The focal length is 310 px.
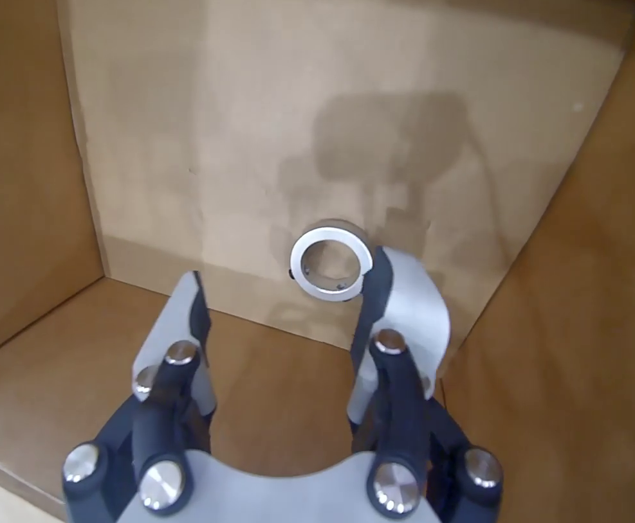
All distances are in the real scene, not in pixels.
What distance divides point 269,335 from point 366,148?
5.77 inches

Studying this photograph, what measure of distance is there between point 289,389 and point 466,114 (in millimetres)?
179

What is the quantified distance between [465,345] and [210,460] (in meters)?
0.184

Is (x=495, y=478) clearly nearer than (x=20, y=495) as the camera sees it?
Yes

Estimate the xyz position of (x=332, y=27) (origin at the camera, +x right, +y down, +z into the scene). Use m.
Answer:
(0.006, -0.107, 0.142)

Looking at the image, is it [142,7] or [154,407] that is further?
[142,7]

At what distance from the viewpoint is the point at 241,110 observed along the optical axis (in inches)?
6.59

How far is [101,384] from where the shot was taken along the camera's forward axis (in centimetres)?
16.7

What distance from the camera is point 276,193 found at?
0.608ft

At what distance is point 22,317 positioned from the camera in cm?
18.4

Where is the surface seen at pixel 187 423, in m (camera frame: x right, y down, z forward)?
(-0.033, 0.040, 0.071)

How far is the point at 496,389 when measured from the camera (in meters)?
0.154

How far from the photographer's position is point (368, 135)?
160mm

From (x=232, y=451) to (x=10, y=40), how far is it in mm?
249

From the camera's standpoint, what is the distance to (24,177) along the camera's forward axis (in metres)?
0.168

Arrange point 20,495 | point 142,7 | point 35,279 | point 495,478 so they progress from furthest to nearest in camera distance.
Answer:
1. point 35,279
2. point 142,7
3. point 20,495
4. point 495,478

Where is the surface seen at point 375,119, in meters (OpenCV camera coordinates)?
(0.027, -0.070, 0.156)

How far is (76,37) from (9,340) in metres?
0.196

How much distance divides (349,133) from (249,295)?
13.1cm

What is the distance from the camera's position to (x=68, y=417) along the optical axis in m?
0.147

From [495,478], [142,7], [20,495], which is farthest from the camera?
[142,7]

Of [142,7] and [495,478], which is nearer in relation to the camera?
[495,478]

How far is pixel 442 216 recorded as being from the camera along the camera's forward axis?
171 millimetres
